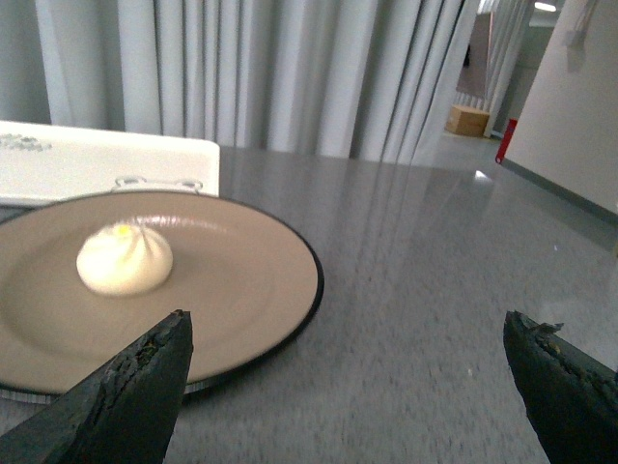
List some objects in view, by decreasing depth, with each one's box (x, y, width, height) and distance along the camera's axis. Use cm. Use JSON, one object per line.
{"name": "white curtain", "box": [0, 0, 479, 163], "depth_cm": 68.3}
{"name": "brown round plate", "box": [0, 191, 323, 210], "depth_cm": 27.8}

